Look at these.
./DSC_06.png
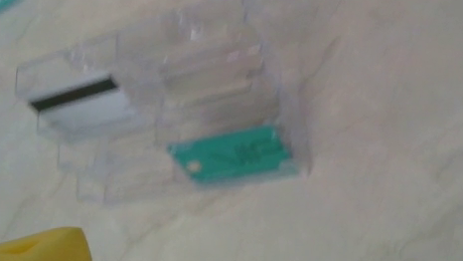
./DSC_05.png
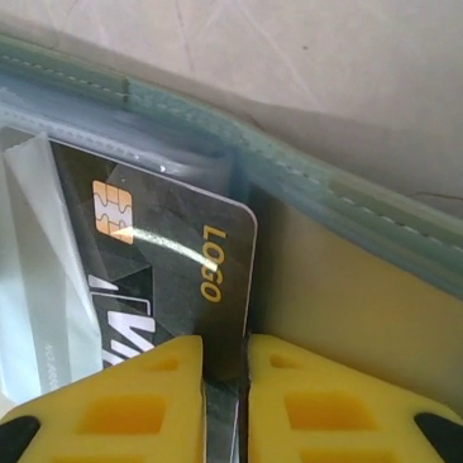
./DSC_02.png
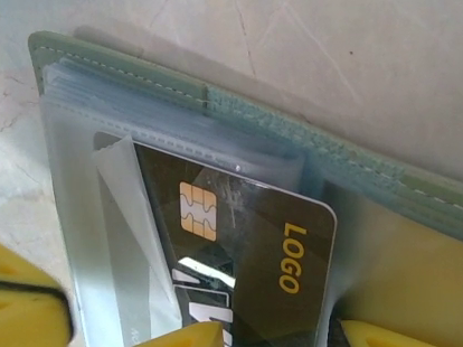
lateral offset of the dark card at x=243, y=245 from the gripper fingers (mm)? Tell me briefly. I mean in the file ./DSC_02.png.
7 millimeters left or so.
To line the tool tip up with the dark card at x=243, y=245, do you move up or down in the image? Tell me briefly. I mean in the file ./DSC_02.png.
Go up to aim at the dark card at x=243, y=245.
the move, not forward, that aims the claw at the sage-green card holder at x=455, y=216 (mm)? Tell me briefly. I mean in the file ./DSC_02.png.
Approximately 28 millimeters right and 36 millimeters up.
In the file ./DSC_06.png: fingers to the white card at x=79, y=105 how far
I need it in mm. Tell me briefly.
250 millimeters, roughly.
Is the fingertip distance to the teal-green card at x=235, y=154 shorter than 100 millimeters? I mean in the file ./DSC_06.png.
no
